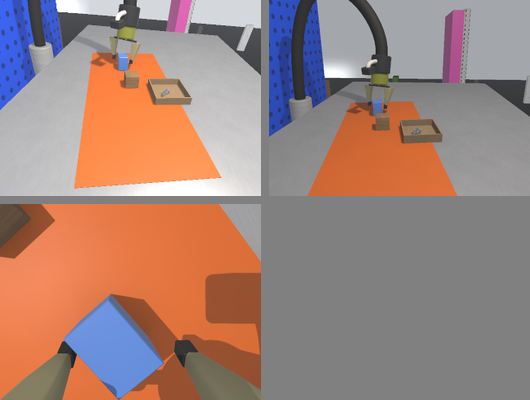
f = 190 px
Operator: Which is at a greater distance from the camera, the spot at (x=15, y=384) or the block at (x=114, y=347)?
Robot: the spot at (x=15, y=384)
Operator: How far away does the spot at (x=225, y=240) sit from the point where this was shot?
Robot: 6.1 inches
Operator: the depth at the spot at (x=228, y=294)?
Robot: 6.3 inches
Operator: Let me know the depth of the spot at (x=239, y=250).
Robot: 6.2 inches
Operator: What's the range from the camera to the spot at (x=131, y=347)?
Robot: 4.1 inches
Operator: For the log: distance between the block at (x=114, y=347) and the spot at (x=228, y=294)?
Robot: 4.1 inches
Operator: What distance is the spot at (x=242, y=219) from the camera at?
Robot: 6.1 inches
Operator: What's the camera's distance to the spot at (x=127, y=241)?
Robot: 5.9 inches
